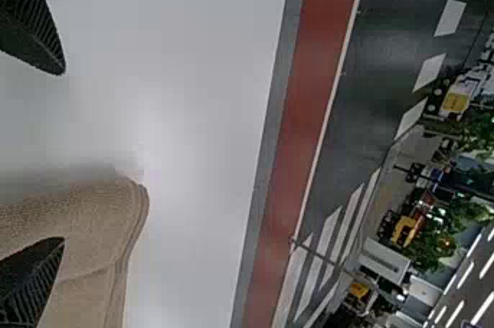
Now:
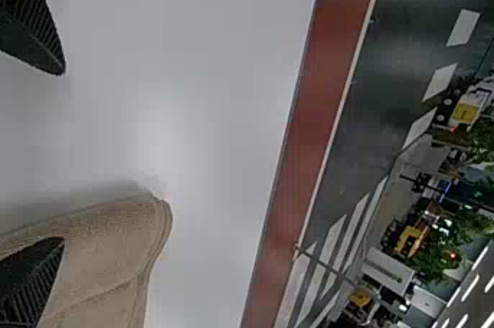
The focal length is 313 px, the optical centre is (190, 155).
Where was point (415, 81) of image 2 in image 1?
[404, 72]
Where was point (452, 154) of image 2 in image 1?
[444, 144]
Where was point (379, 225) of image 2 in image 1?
[374, 215]
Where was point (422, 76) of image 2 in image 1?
[411, 67]
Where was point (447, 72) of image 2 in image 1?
[435, 62]
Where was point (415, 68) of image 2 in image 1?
[404, 59]
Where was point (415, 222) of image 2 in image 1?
[410, 212]
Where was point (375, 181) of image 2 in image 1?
[368, 173]
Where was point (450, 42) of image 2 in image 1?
[437, 32]
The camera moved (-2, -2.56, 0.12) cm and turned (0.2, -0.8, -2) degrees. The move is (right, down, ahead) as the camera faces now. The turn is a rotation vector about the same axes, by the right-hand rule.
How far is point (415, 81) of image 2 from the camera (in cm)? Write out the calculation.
In image 1: (404, 72)
Lens distortion: small
Without the rotation = (404, 72) rotated by (-0.2, 0.8, 2) degrees = (413, 80)
Parallax in x = 413 - 415 = -2 px, too small to triangulate
Depth by eye ≈ 459.0 cm
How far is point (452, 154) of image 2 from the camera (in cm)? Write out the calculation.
In image 1: (444, 144)
Lens distortion: small
Without the rotation = (444, 144) rotated by (-0.2, 0.8, 2) degrees = (452, 154)
Parallax in x = 452 - 452 = 0 px, too small to triangulate
Depth by eye ≈ 760.0 cm
